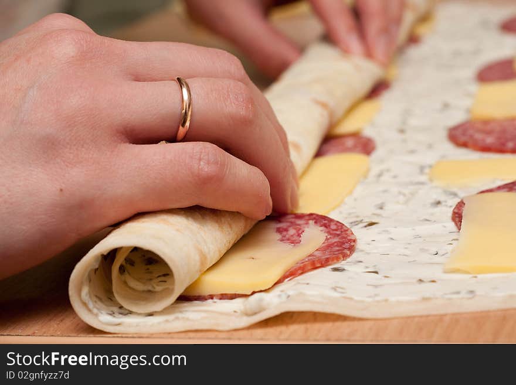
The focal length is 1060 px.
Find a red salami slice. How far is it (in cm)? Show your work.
Position in the image: (316, 259)
Endpoints: (179, 298), (348, 228)
Size in the image = sqrt((348 - 179)^2 + (298 - 228)^2) = 183 px
True size ≈ 6.0 cm
Depth = focal length * true size / size in the image = 1060 * 6.0 / 183 = 34.8 cm
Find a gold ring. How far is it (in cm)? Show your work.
Position in the image: (184, 109)
Endpoints: (182, 139), (184, 79)
Size in the image = sqrt((184 - 182)^2 + (139 - 79)^2) = 60 px
True size ≈ 1.9 cm
Depth = focal length * true size / size in the image = 1060 * 1.9 / 60 = 33.6 cm
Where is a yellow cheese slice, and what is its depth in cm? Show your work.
Position in the image: (255, 262)
Endpoints: (183, 293), (321, 230)
Size in the image = sqrt((321 - 183)^2 + (293 - 230)^2) = 152 px
True size ≈ 4.7 cm
Depth = focal length * true size / size in the image = 1060 * 4.7 / 152 = 32.8 cm
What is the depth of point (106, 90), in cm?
31.8
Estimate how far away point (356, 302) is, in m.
0.310
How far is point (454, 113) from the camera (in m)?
0.474
